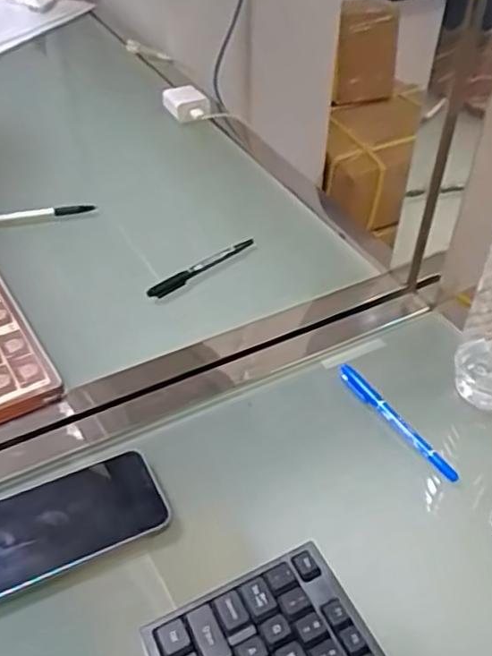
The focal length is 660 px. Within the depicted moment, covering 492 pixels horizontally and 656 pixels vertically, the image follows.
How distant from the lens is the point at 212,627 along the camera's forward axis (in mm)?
406

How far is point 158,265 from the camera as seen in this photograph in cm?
80.9

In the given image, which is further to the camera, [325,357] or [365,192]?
[365,192]

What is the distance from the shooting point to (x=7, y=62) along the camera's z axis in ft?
3.644

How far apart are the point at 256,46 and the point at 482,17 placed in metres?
0.741

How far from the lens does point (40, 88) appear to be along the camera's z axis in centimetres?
111.8

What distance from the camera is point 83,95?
1.111m

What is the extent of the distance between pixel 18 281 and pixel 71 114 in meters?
0.401

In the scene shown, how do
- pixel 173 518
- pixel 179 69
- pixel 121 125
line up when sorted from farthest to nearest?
pixel 179 69 > pixel 121 125 > pixel 173 518

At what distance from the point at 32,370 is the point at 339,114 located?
1191 mm

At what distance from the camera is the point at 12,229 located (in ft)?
2.495

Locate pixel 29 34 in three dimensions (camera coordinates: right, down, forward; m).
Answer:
(-0.367, -0.500, 1.175)

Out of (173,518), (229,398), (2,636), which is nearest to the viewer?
(2,636)

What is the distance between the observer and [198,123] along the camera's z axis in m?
0.942

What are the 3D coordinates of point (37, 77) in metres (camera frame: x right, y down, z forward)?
(-0.341, -0.410, 1.126)

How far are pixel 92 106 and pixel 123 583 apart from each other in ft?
2.717

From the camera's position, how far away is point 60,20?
1272 mm

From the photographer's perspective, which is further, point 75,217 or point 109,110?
point 109,110

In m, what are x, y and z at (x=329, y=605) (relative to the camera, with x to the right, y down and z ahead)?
(0.053, 0.177, 0.414)

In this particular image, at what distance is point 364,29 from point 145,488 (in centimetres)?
132.7

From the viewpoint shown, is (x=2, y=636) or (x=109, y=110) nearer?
(x=2, y=636)

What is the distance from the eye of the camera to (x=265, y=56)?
4.028 feet

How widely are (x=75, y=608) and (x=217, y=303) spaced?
47.3 cm
